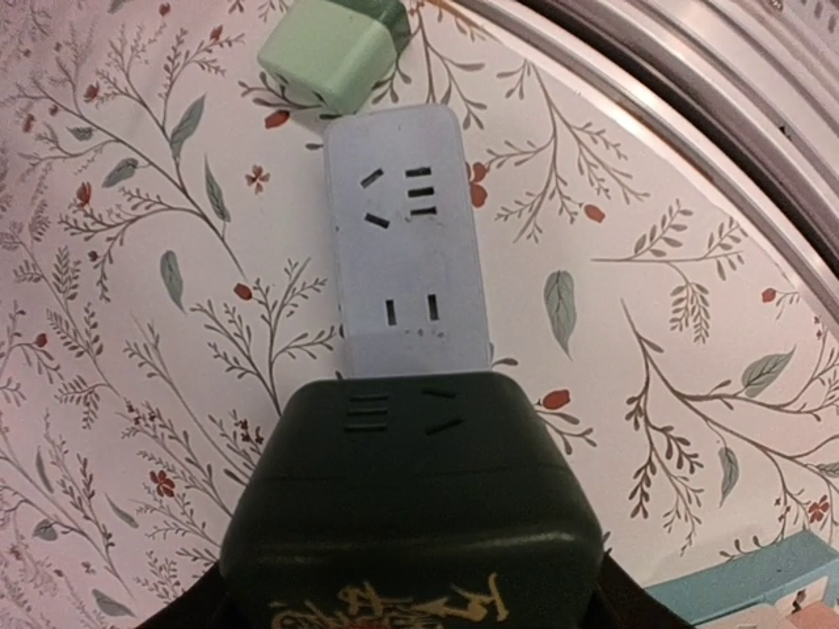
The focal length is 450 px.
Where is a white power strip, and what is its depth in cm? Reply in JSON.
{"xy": [400, 236], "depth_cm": 13.3}
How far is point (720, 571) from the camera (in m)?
0.147
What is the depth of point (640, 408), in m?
0.154
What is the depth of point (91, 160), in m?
0.172
